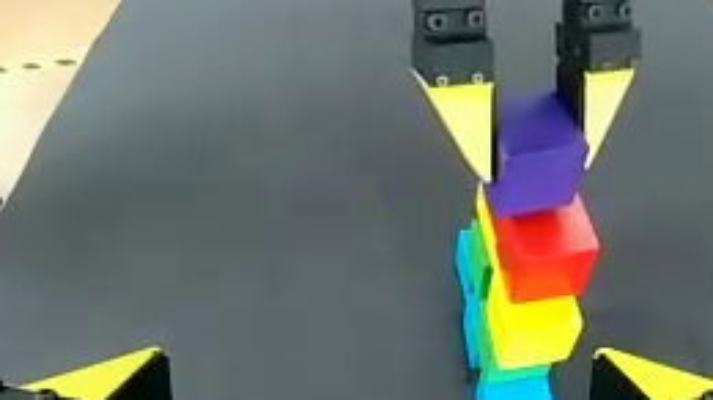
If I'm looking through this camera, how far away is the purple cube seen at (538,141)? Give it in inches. It's about 7.4 inches away.
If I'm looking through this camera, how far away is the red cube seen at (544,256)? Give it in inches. It's about 7.8 inches away.
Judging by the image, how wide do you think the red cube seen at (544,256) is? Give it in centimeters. I'd estimate 3.7 centimeters.
